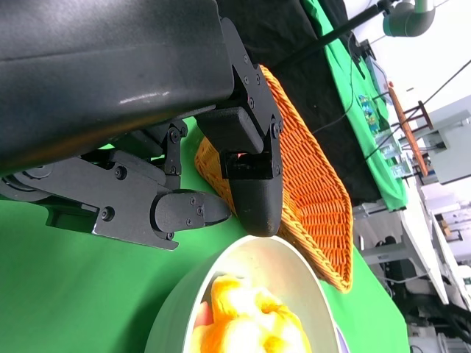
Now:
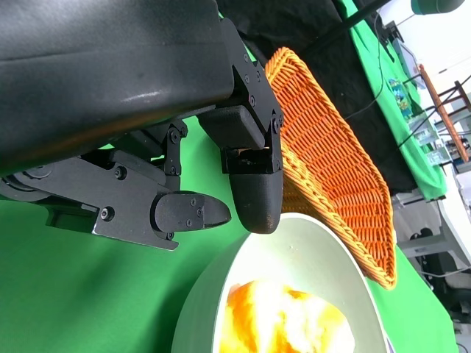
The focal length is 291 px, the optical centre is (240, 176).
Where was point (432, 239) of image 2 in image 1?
[394, 247]
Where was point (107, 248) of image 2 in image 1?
[80, 249]
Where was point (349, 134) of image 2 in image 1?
[316, 147]
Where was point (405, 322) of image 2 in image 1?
[361, 324]
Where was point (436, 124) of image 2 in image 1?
[399, 140]
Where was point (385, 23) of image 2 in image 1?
[359, 41]
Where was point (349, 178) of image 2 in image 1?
[315, 188]
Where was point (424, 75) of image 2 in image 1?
[391, 93]
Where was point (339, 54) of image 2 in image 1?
[314, 69]
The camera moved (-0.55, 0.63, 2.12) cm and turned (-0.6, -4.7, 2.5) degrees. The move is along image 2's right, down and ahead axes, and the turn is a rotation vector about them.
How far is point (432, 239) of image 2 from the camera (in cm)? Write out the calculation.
In image 1: (394, 247)
Lens distortion: small
Without the rotation = (394, 247) rotated by (0.6, 4.7, -2.5) degrees = (429, 240)
Parallax in x = 429 - 432 = -3 px, too small to triangulate
Estimated depth ≈ 122.6 cm
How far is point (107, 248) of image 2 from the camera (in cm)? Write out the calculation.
In image 1: (80, 249)
Lens distortion: small
Without the rotation = (80, 249) rotated by (0.6, 4.7, -2.5) degrees = (113, 249)
Parallax in x = 113 - 107 = 6 px, too small to triangulate
Estimated depth ≈ 21.1 cm
